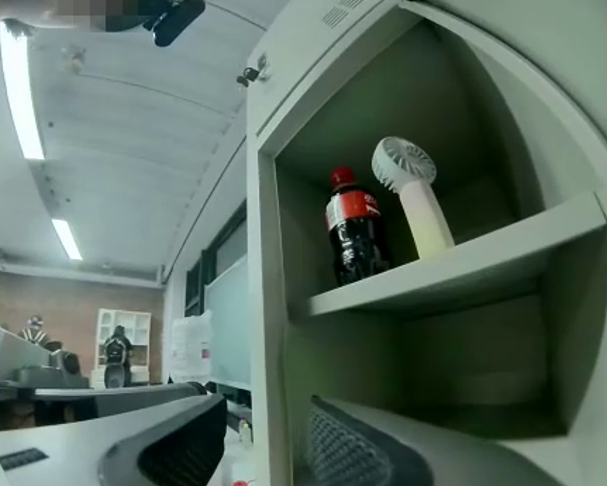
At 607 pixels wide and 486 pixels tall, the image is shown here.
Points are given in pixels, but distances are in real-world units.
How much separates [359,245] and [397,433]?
0.564 ft

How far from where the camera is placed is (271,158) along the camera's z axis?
305 millimetres

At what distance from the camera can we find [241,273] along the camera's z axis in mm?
2100

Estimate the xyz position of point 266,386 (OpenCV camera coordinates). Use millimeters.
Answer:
(-29, 128, 161)

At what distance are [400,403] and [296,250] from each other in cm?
40.9

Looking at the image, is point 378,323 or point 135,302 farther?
point 135,302

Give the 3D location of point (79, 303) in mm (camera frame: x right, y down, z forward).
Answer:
(-4027, 911, 2473)

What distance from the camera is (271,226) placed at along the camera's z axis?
0.807ft

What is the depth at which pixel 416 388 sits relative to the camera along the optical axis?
0.41 meters

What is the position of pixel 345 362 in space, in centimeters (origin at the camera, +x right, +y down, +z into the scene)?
(6.9, 17.5, 28.8)

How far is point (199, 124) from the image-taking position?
1.73 meters

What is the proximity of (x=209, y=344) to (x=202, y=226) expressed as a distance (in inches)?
75.57

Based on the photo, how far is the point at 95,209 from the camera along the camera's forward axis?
6.754ft

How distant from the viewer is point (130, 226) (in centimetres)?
257.0

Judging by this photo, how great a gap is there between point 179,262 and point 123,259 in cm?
124.3

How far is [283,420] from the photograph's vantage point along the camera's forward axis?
15.3cm

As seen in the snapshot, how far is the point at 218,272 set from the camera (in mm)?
2813

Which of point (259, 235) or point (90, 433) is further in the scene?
point (259, 235)

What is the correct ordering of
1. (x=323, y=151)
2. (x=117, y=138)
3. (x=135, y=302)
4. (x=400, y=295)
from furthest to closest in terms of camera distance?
(x=135, y=302), (x=117, y=138), (x=323, y=151), (x=400, y=295)

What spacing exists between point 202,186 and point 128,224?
56.24 inches

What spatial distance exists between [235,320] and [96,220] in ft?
8.40

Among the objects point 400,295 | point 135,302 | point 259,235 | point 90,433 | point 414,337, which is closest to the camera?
point 90,433

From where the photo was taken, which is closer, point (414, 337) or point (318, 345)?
point (318, 345)
